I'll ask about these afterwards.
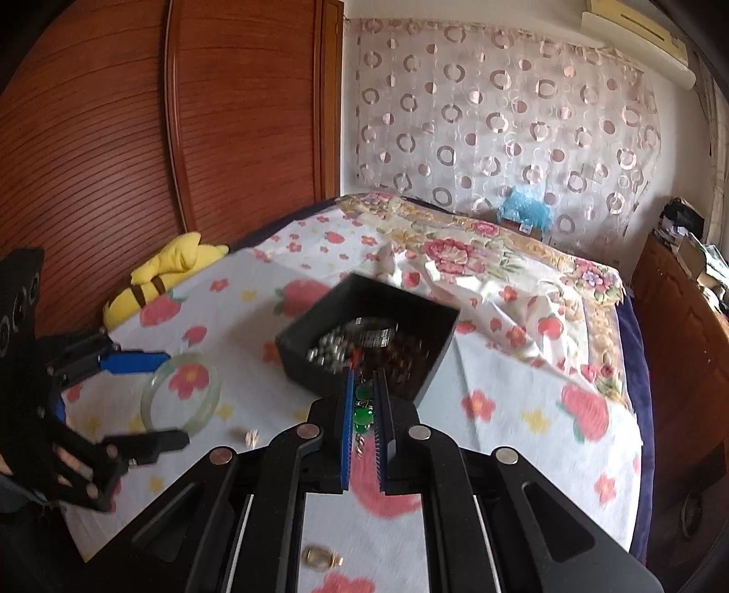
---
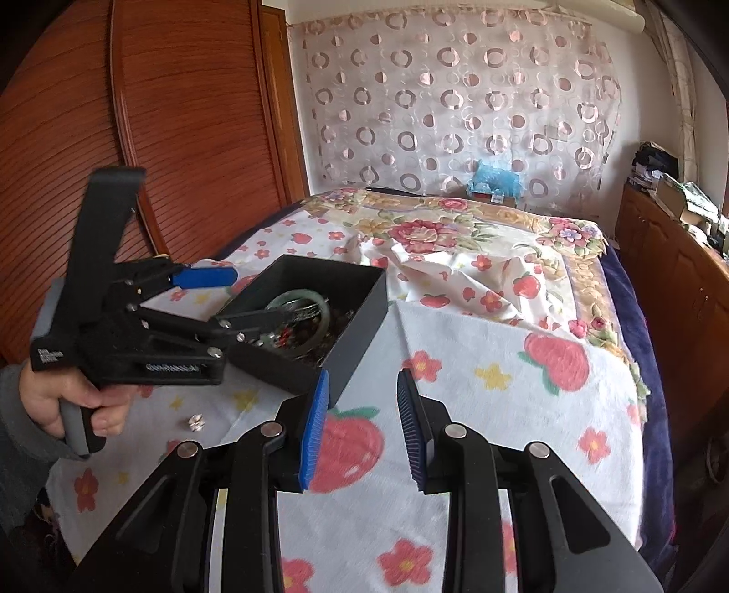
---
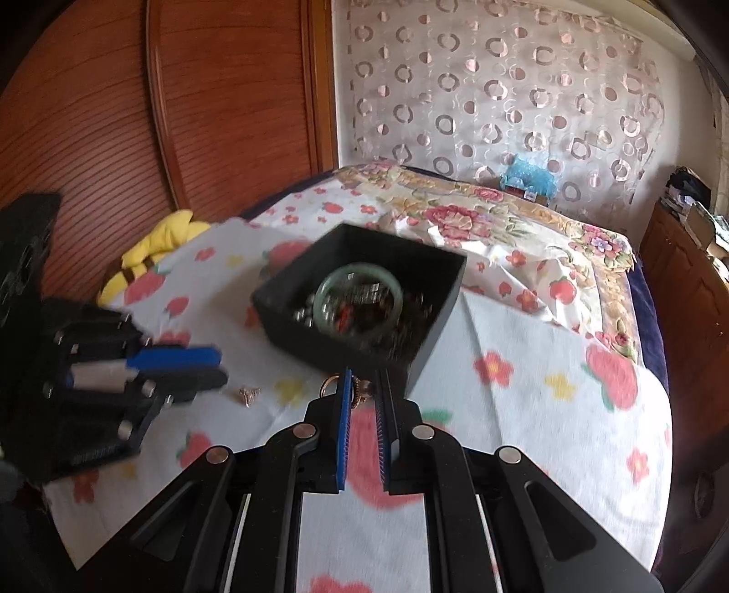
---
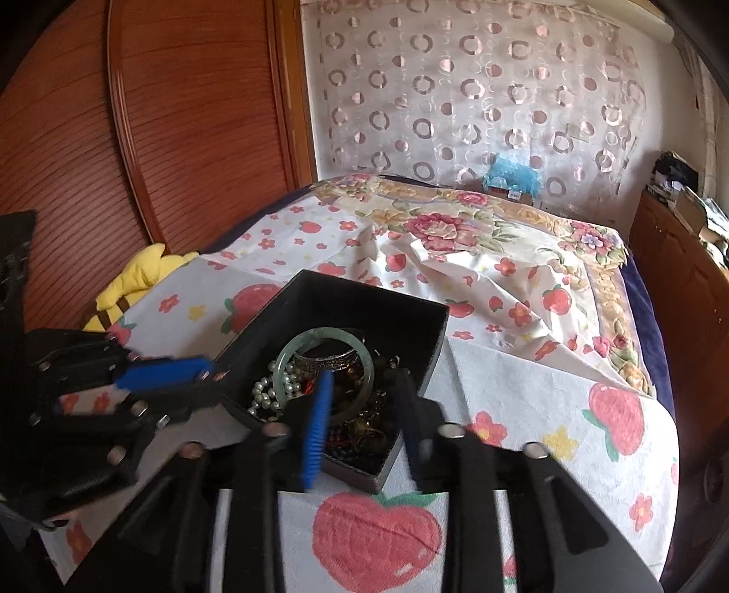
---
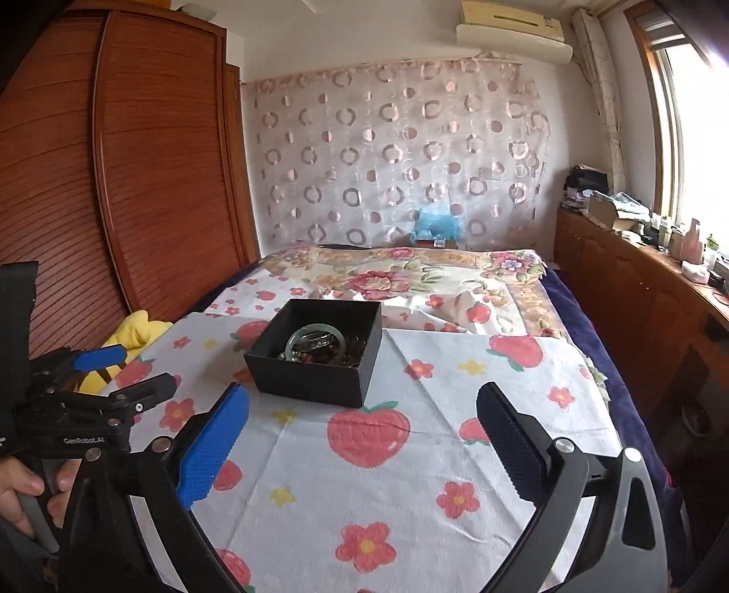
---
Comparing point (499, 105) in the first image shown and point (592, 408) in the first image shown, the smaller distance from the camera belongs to point (592, 408) in the first image shown.
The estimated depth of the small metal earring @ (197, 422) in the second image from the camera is 20.1 centimeters.
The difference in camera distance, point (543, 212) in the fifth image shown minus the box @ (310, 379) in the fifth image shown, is 145.0 centimeters.
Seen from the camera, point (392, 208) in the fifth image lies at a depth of 200.6 centimeters.
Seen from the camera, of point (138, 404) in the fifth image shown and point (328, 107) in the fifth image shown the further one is point (328, 107) in the fifth image shown.
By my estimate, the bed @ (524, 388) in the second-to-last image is 19.4 centimeters from the camera.
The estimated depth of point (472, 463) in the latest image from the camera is 20.4 centimeters.
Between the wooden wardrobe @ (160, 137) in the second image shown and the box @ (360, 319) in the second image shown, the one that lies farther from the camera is the wooden wardrobe.
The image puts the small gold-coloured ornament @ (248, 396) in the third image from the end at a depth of 19.6 centimeters.
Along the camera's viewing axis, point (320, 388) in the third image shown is 20.0 centimeters out.
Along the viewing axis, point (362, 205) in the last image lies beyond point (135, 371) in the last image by 170.6 centimeters.
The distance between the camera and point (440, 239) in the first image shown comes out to 112.4 centimeters.
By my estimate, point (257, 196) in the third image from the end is 100.4 centimeters from the camera.
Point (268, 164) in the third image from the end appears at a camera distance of 98.5 centimeters.
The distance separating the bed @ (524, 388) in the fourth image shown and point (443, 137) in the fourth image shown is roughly 185.8 centimeters.
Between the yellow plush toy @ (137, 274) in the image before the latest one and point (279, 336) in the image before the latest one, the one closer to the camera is point (279, 336) in the image before the latest one.
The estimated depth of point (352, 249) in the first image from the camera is 98.7 centimeters.
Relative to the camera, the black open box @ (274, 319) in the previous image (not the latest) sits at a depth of 21.2 centimeters.
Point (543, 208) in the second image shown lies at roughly 154.1 centimeters from the camera.
